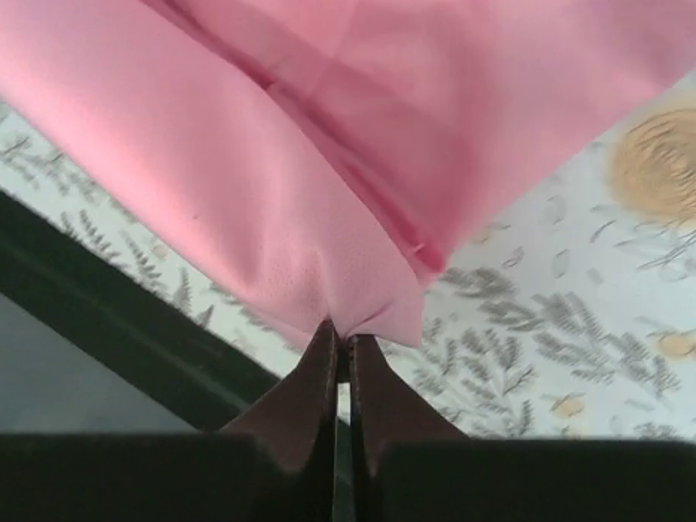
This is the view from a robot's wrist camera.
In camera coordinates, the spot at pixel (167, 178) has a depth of 140 mm.
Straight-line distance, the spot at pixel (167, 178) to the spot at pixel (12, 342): 446 mm.
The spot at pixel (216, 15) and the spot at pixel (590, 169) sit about 138 mm from each other.
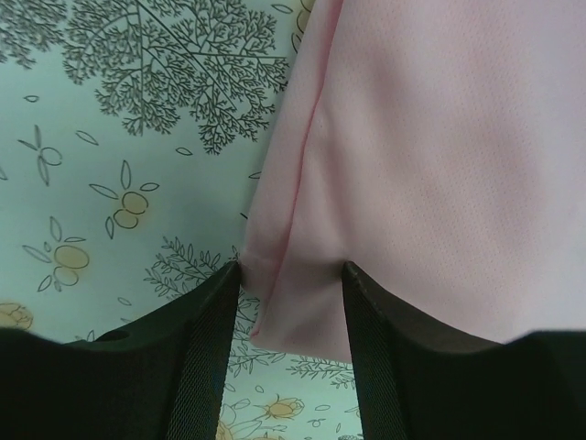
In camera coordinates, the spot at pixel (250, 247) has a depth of 143 mm.
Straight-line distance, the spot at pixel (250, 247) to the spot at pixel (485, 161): 95 mm.
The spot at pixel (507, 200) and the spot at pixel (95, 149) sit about 155 mm from each other.
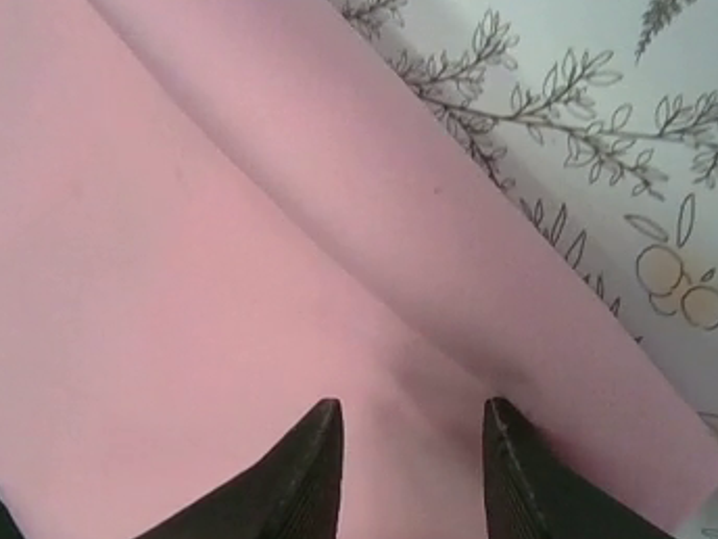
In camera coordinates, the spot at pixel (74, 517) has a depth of 228 mm.
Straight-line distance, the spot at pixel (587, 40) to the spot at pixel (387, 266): 55 mm.
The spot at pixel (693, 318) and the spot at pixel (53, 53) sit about 160 mm from each other.
